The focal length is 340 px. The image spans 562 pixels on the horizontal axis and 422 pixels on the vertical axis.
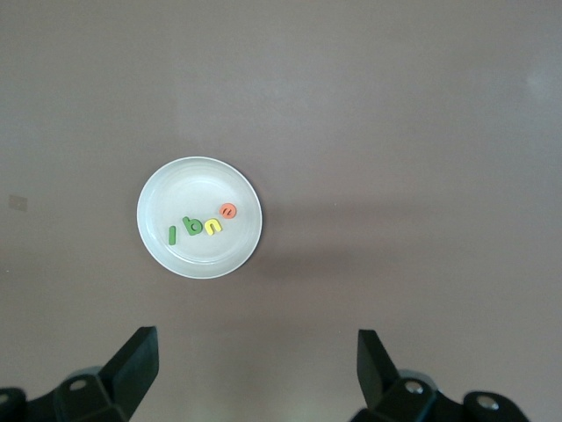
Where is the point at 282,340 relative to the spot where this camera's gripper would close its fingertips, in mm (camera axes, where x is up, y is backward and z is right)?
(-167, -435, 9)

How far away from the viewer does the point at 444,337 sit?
59.1 cm

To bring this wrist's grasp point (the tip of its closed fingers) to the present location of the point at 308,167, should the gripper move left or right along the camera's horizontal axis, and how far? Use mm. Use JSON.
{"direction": "right", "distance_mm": 52}

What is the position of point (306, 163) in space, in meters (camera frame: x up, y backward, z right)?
(0.079, -0.544, 0.036)

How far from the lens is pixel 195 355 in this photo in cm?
60.8

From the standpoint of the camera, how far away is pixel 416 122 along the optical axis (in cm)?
53.0

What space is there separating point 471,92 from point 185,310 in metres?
0.587

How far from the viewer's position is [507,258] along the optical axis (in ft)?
1.859

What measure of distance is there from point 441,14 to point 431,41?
0.130 feet

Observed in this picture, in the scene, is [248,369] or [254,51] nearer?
[254,51]

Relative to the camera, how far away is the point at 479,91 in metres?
0.520

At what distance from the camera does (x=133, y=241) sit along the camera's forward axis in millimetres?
572

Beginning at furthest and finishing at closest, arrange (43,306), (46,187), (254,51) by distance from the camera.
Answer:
(43,306) → (46,187) → (254,51)

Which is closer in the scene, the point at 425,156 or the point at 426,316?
the point at 425,156

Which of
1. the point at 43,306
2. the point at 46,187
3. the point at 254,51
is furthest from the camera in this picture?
the point at 43,306

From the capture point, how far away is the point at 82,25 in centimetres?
51.0

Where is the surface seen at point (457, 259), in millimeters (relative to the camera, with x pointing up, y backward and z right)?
(-80, -568, 292)

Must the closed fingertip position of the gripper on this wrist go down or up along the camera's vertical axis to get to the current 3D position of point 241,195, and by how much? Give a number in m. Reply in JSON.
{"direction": "up", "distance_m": 0.087}

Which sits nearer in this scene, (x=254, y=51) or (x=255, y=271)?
(x=254, y=51)

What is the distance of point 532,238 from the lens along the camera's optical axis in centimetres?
56.0

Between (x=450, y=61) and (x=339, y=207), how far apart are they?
27.9 centimetres

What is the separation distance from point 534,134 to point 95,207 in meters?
0.718

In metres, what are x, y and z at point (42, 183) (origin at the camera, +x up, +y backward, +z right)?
(0.048, -0.556, -0.397)

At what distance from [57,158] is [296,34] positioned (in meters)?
0.429

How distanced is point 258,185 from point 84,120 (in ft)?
0.967

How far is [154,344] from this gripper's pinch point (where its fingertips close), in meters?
0.048

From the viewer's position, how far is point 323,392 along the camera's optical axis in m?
0.616
